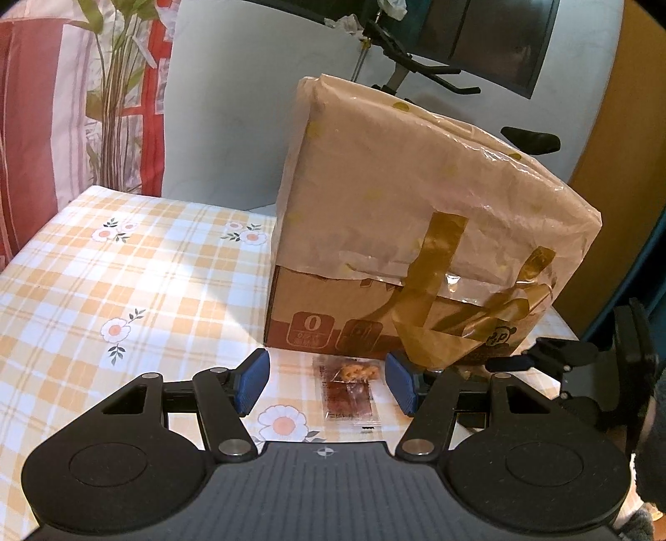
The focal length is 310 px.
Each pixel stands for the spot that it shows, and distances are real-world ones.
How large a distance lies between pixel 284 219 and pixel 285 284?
5.2 cm

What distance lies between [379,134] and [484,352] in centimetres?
25.7

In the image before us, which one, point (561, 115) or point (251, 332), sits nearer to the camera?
point (251, 332)

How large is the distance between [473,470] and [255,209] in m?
1.52

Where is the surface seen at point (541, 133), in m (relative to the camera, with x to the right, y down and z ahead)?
(0.728, -0.500, 0.770)

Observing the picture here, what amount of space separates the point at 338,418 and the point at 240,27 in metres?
1.23

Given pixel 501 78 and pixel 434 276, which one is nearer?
pixel 434 276

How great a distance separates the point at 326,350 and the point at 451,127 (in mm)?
208

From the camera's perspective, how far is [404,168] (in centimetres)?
17.6

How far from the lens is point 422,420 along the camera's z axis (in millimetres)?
69

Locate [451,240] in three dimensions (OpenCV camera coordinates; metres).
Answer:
(0.090, -0.030, 0.209)

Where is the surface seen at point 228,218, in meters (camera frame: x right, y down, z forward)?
(-0.143, -0.093, 0.434)

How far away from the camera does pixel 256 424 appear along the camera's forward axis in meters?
0.21

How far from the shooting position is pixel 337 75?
132.1 cm

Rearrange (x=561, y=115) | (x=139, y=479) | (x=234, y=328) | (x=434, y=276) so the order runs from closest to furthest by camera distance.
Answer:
(x=139, y=479) < (x=434, y=276) < (x=234, y=328) < (x=561, y=115)

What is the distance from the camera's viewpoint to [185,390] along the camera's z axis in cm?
8.5

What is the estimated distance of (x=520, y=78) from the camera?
961 mm

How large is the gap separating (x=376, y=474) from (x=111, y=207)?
0.49 m

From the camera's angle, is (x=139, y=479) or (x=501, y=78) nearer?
(x=139, y=479)

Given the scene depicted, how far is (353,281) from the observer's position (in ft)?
0.75

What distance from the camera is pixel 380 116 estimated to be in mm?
156

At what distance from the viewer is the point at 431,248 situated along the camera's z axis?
212 mm

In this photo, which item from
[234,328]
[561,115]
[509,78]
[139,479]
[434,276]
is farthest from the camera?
[509,78]
